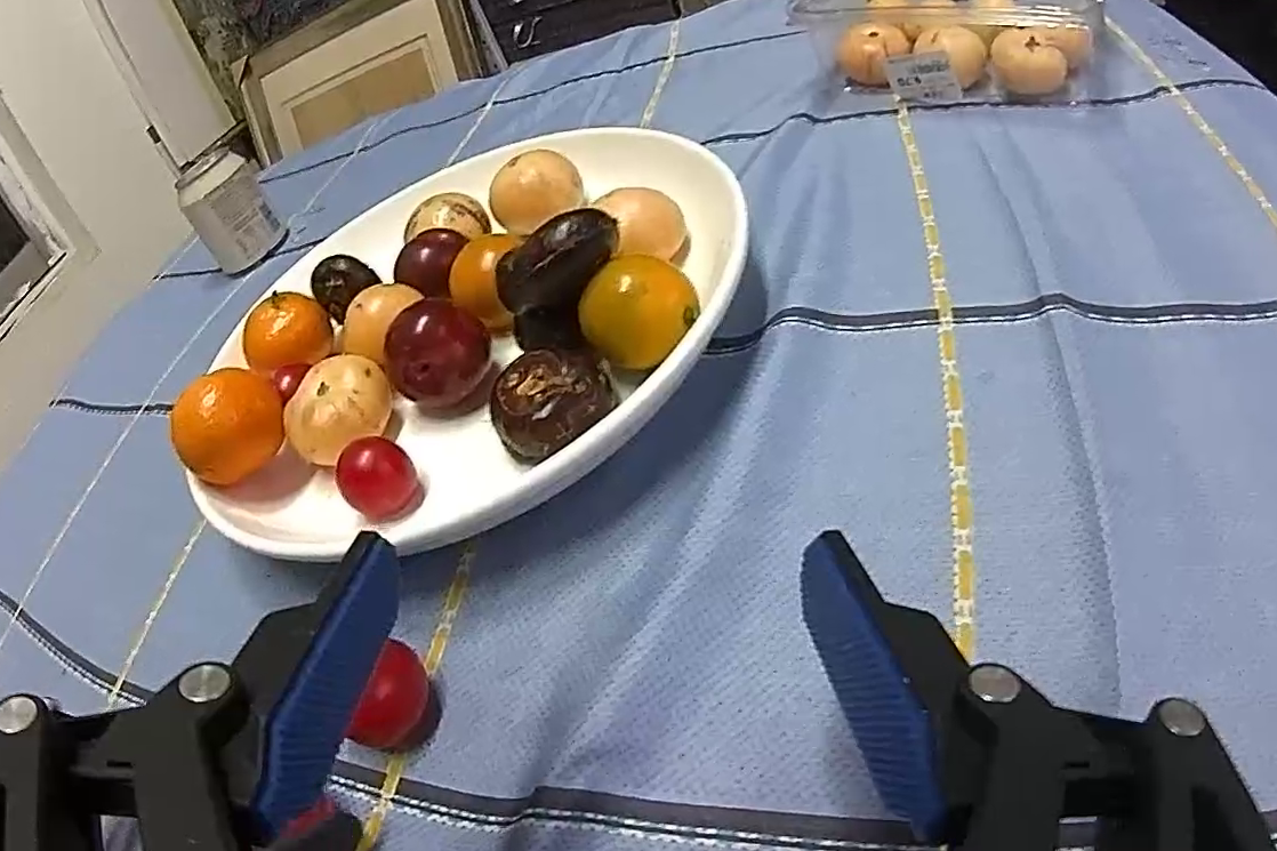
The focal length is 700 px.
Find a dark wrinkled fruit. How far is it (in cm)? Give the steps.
Position in the image: (548, 400)
Edge pixels: (497, 431), (601, 363)
Size in pixels = √((601 − 497)² + (431 − 363)²) = 124 px
Real size ≈ 3.9 cm
Depth = focal length × real size ÷ size in pixels = 700 × 3.9 ÷ 124 = 22.0 cm
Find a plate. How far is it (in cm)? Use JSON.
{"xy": [281, 513], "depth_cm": 24.7}
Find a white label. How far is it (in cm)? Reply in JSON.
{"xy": [923, 74], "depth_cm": 31.6}
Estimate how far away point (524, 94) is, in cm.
54.7
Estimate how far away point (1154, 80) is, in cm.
26.3
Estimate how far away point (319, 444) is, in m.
0.245
